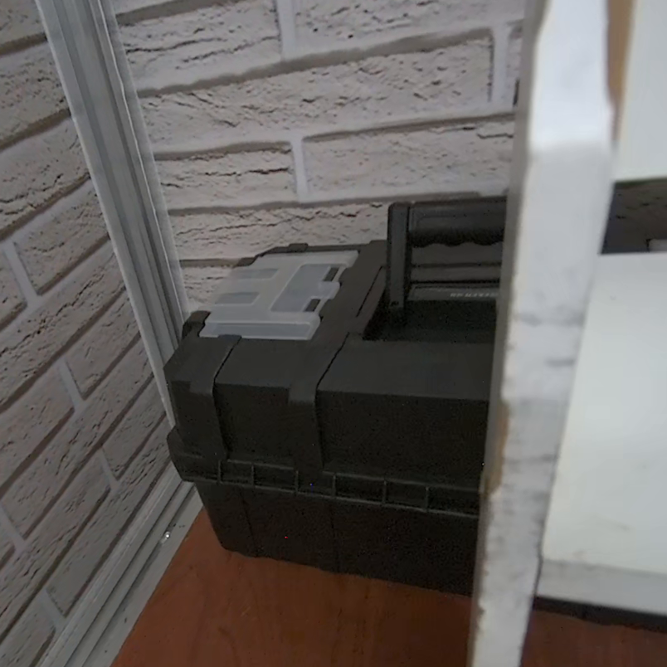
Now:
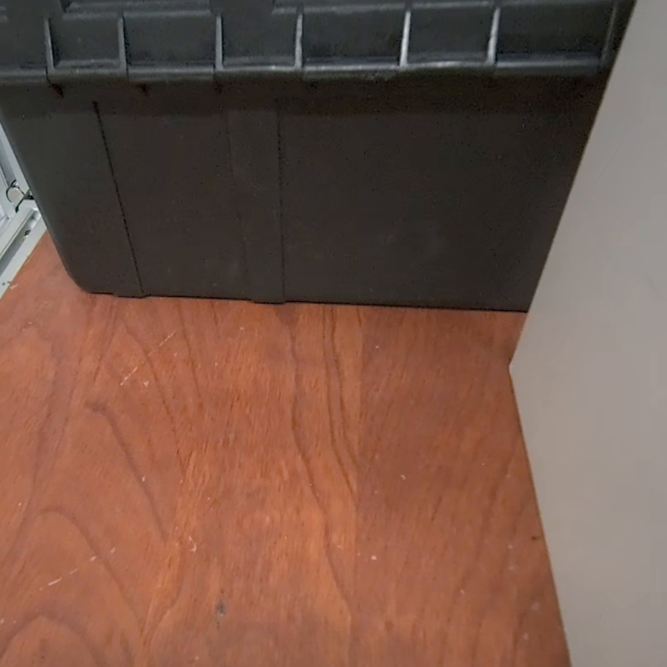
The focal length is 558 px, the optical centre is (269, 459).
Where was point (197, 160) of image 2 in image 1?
[287, 513]
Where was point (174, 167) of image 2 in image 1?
[275, 513]
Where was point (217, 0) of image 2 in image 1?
[296, 464]
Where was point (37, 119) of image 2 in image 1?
[210, 489]
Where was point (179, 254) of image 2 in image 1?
[278, 543]
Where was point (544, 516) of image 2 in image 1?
out of view
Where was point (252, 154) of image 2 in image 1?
[315, 515]
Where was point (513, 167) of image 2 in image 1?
[453, 540]
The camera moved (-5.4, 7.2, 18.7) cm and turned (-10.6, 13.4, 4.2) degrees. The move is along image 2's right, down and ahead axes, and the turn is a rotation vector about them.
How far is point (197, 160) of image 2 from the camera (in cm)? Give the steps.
Same point in image 1: (287, 513)
Lens distortion: small, but non-square pixels can throw off triangulation
Depth by eye ≈ 21.6 cm
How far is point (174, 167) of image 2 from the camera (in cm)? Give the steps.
Same point in image 1: (275, 513)
Lens distortion: small, but non-square pixels can throw off triangulation
Depth by eye ≈ 22.0 cm
